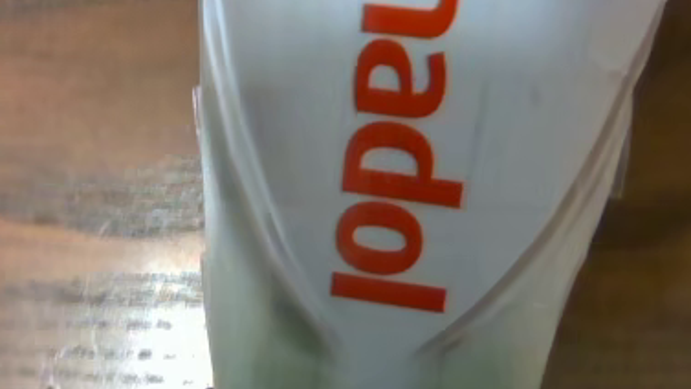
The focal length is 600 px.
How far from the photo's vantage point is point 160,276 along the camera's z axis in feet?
0.337

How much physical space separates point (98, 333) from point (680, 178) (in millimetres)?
101

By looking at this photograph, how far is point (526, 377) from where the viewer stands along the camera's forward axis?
0.068 meters

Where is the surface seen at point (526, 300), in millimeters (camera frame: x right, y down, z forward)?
(20, 12, 66)

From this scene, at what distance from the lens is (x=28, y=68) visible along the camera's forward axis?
96 millimetres

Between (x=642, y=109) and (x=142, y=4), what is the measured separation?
7.7cm

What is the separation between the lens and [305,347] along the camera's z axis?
2.74 inches

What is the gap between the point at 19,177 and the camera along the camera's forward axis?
101 millimetres

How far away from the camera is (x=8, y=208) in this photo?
102 mm

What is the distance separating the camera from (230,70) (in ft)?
0.223

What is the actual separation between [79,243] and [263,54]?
5.7cm

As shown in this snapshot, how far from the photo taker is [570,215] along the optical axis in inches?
2.55

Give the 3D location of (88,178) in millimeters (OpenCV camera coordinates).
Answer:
(-43, -3, 99)

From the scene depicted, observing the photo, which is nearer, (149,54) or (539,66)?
(539,66)

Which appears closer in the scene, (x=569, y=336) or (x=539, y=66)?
(x=539, y=66)

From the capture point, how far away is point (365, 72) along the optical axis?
2.50 inches

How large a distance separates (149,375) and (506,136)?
80mm

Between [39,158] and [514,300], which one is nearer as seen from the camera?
[514,300]

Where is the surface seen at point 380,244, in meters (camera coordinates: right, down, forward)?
(0.004, 0.006, 0.066)

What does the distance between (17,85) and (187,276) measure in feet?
0.135

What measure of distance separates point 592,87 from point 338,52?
0.027 m
